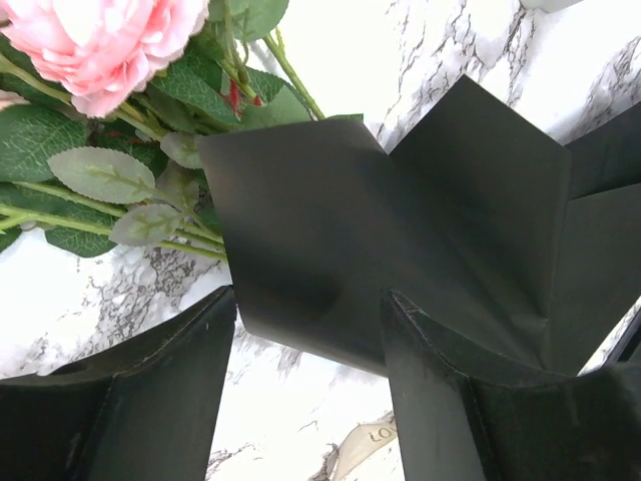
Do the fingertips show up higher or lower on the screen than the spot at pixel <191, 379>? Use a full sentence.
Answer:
The fingertips are higher in the picture.
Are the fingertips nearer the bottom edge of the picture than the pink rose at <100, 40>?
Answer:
Yes.
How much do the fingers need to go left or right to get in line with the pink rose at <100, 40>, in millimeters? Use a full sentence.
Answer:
Lining my fingers up with the pink rose at <100, 40> takes a sideways move of 64 mm left.
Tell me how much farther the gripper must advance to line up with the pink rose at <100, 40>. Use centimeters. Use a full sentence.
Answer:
In the gripper's forward direction, the gap from the tips to the pink rose at <100, 40> measures 4.7 cm.
